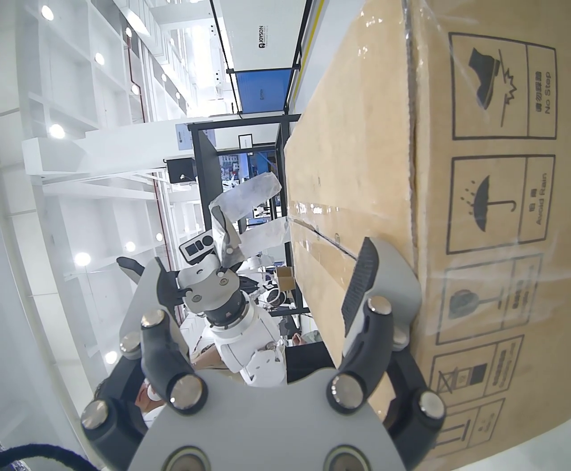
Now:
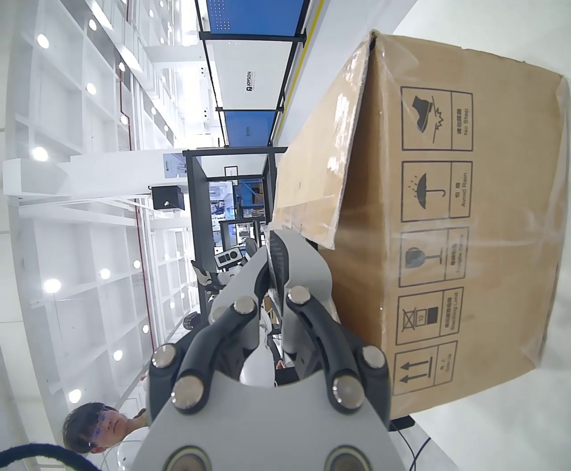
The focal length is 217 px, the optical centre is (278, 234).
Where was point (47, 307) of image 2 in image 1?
[80, 279]
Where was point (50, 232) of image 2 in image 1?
[75, 208]
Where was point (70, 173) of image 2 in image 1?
[87, 150]
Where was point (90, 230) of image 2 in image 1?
[113, 205]
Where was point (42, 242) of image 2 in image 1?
[68, 218]
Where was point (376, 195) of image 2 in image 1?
moved
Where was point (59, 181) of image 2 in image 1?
[77, 158]
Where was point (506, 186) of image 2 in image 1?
out of view
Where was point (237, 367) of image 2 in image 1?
on the gripper
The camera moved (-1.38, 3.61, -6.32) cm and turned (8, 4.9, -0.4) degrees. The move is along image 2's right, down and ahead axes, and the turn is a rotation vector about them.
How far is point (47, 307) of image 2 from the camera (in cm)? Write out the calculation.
Same point in image 1: (80, 279)
Lens distortion: too large to triangulate
Depth ≈ 252.6 cm
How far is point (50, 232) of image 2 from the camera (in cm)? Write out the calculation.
Same point in image 1: (75, 208)
Lens distortion: too large to triangulate
Depth ≈ 267.8 cm
